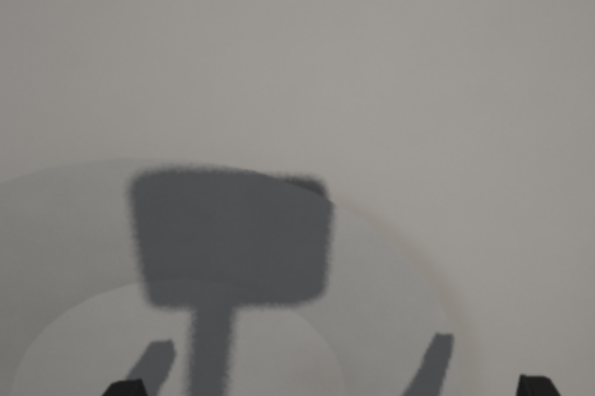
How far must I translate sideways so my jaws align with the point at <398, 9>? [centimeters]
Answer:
Right 2 cm
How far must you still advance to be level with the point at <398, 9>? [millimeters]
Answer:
Approximately 76 mm
